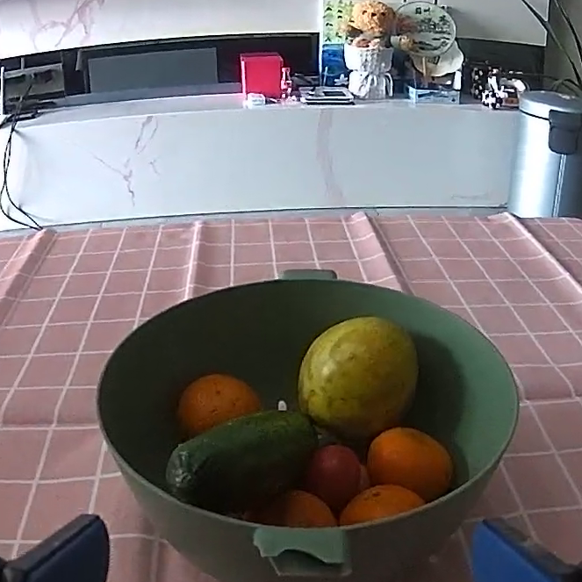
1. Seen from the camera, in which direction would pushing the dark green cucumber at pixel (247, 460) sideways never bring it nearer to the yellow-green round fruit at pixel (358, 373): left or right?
Left
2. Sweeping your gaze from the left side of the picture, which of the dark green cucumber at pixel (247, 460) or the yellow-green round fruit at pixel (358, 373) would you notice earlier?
The dark green cucumber
